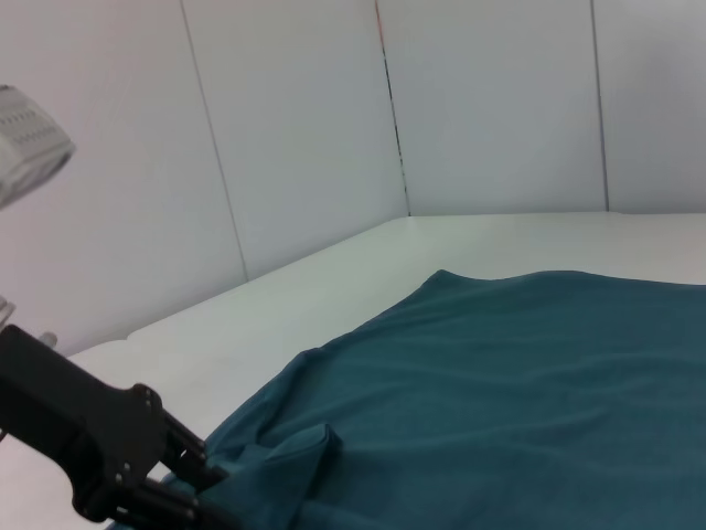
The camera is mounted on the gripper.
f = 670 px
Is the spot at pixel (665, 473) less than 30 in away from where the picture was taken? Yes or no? yes
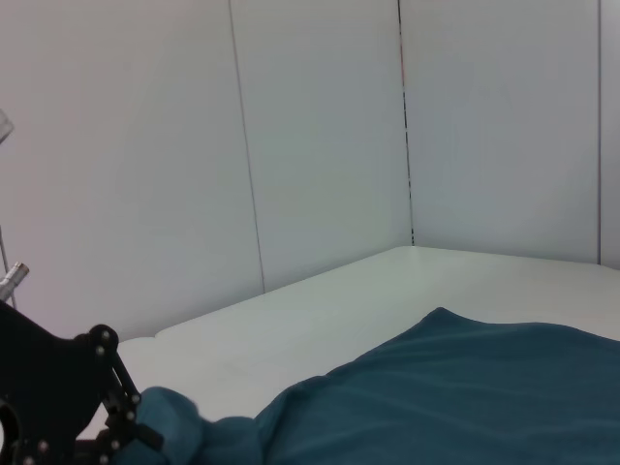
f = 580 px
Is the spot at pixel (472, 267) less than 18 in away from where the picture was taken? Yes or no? no
